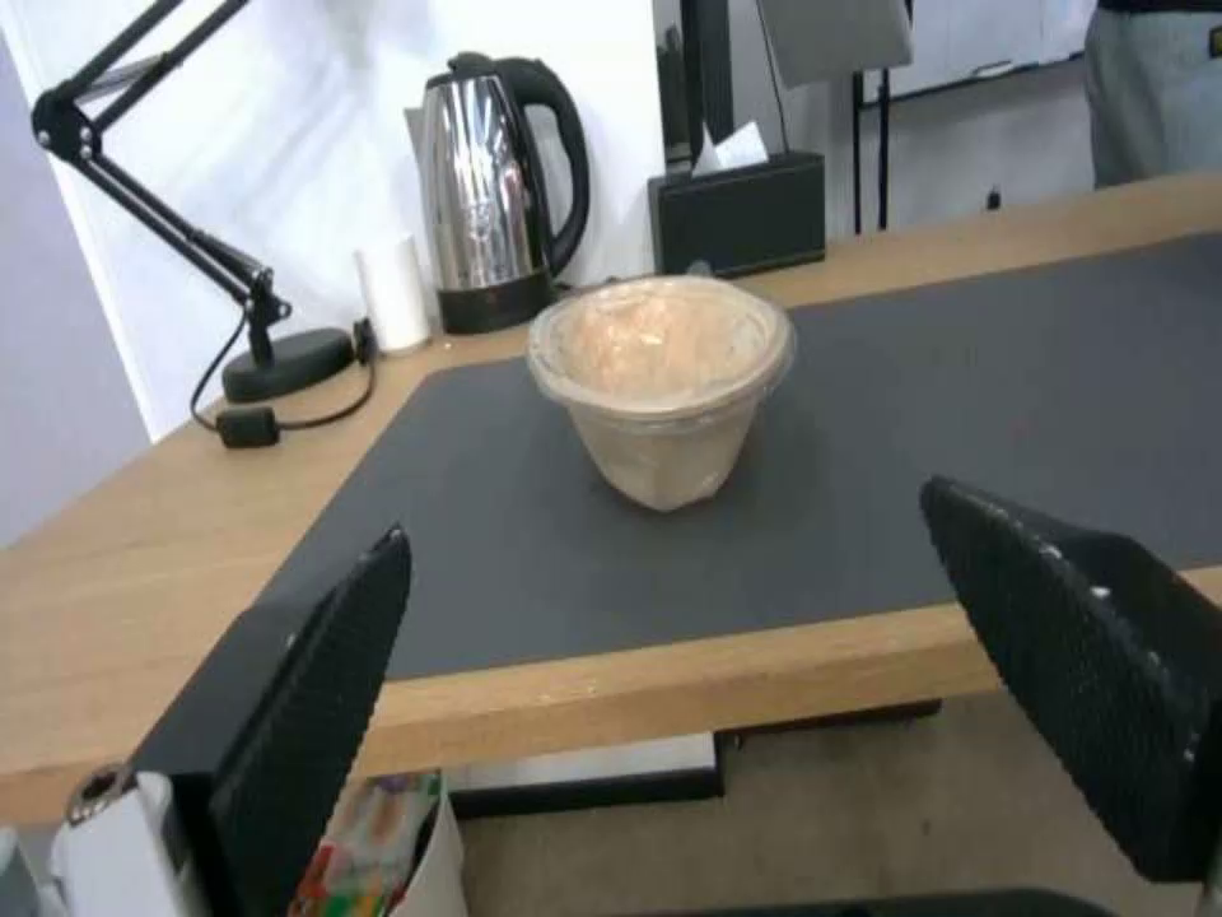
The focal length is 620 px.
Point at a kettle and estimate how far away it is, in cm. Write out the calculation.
Pixel: (498, 252)
Edges: (422, 196), (589, 185)
Apparent size = √((589 - 422)² + (196 - 185)²) = 167 px
True size ≈ 20.0 cm
Distance from the camera = focal length × true size / apparent size = 620 × 20.0 / 167 = 74.3 cm
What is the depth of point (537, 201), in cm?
74.1
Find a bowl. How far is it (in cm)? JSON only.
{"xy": [660, 364], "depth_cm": 42.2}
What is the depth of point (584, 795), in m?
1.230
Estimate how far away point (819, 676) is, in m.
0.229
